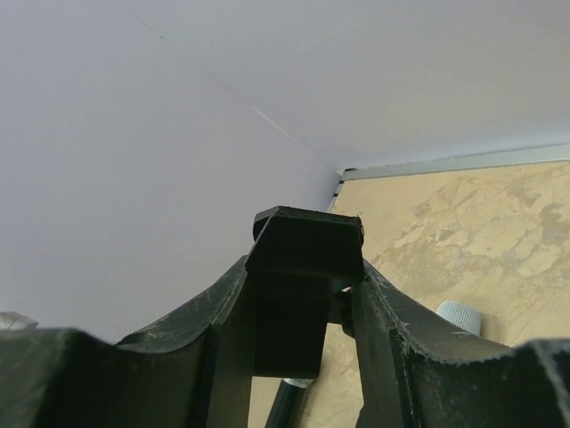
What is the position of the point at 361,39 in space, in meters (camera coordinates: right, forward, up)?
(0.085, 0.427, 0.194)

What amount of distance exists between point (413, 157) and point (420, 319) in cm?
55.0

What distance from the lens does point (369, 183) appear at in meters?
0.664

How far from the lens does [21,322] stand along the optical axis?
12.61 inches

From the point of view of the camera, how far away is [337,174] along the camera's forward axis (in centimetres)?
79.5

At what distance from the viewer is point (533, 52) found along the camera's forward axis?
1.086ft

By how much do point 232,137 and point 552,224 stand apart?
1.670 ft

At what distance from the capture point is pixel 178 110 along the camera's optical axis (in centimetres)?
65.2

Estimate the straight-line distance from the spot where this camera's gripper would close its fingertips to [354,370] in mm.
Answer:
378

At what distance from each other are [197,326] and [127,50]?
0.641 meters

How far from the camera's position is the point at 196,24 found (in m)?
0.559

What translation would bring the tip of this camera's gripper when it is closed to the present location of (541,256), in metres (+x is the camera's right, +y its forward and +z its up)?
(0.241, 0.209, -0.013)

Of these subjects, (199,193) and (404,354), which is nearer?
(404,354)

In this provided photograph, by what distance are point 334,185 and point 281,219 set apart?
2.275 ft

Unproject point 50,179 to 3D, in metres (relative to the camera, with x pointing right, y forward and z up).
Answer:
(-0.334, 0.573, 0.049)

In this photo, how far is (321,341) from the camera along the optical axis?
0.473ft

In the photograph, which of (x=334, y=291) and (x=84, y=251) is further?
(x=84, y=251)

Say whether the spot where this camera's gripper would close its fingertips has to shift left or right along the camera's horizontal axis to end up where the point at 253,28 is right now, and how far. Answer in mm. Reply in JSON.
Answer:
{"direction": "left", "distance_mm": 48}

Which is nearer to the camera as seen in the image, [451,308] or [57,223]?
[451,308]

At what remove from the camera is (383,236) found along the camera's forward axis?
0.560 meters

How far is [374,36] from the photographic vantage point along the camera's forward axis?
1.350ft

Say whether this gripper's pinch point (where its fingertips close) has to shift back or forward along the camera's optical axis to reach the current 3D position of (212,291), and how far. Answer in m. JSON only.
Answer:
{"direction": "back", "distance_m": 0.040}

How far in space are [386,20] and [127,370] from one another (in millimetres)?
419

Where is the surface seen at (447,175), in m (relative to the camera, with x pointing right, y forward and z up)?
(0.224, 0.517, 0.053)

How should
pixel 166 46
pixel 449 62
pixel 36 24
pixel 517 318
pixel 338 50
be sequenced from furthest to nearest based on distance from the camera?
pixel 166 46
pixel 36 24
pixel 338 50
pixel 449 62
pixel 517 318

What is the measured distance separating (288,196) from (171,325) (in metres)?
0.665

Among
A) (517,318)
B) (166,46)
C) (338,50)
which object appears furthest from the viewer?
(166,46)
